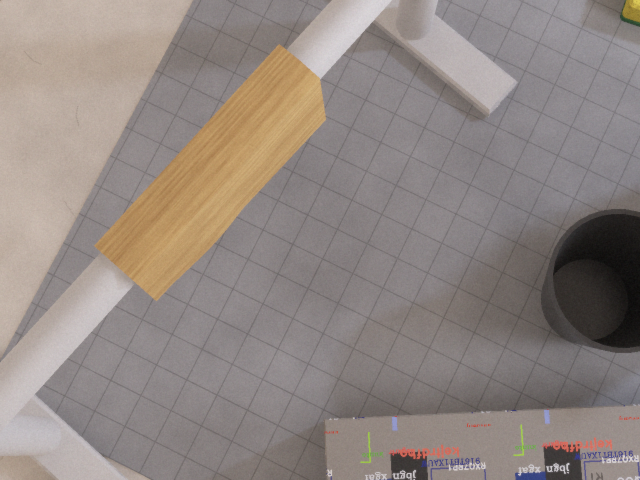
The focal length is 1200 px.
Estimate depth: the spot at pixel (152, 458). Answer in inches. 31 inches
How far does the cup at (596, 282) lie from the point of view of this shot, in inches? 31 inches
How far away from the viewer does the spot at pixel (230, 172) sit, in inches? 24 inches
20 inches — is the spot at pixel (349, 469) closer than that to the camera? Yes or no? no
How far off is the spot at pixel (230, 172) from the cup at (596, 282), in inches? 12 inches
